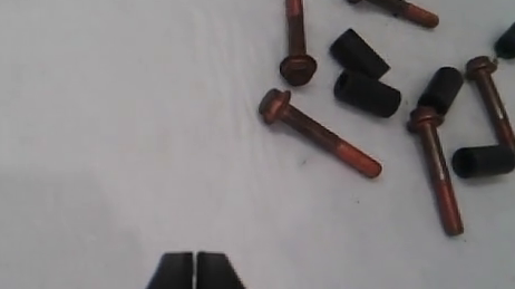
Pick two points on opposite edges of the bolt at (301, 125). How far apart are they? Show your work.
Actual size ~ 8.7 cm
Opposite edges: (264, 96), (363, 174)
Size in the image = sqrt((363 - 264)**2 + (174 - 96)**2) = 126 px
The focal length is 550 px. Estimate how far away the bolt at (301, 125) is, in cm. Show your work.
Depth = focal length * actual size / size in the image = 550 * 8.7 / 126 = 38.0 cm
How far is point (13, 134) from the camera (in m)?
0.300
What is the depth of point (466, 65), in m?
0.446
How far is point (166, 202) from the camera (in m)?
0.307
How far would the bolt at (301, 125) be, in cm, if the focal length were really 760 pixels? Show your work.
Depth = focal length * actual size / size in the image = 760 * 8.7 / 126 = 52.5 cm
